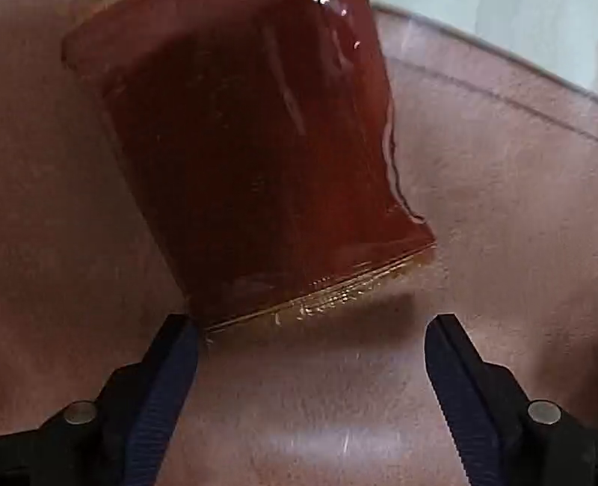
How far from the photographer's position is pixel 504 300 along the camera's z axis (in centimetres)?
13.6

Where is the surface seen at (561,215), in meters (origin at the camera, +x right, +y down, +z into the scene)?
(0.083, -0.007, 0.130)

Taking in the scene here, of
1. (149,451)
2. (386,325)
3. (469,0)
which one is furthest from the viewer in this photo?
(386,325)

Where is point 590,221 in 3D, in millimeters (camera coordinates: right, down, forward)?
(97, -5, 133)

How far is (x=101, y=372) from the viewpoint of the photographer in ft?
0.397

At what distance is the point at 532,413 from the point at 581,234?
0.087 m

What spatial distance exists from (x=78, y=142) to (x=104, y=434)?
69 mm

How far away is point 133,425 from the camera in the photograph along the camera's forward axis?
70mm

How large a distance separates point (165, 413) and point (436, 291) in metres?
0.082

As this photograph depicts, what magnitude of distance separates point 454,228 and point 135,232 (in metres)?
0.085

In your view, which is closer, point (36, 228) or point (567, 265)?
point (36, 228)

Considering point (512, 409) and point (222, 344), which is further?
point (222, 344)

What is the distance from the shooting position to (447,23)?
0.104 meters

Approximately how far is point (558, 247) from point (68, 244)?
0.145 meters

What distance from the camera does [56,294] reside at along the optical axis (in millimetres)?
113

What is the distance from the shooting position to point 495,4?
10.3 centimetres

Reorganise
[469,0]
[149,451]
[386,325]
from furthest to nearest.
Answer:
[386,325], [469,0], [149,451]

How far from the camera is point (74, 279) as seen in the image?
0.112m

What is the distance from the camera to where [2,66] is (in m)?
0.092

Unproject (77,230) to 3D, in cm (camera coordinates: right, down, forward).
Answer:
(-5.6, -0.2, 10.8)

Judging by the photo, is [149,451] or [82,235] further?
[82,235]

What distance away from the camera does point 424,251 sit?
105 millimetres

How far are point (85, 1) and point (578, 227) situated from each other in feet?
0.519
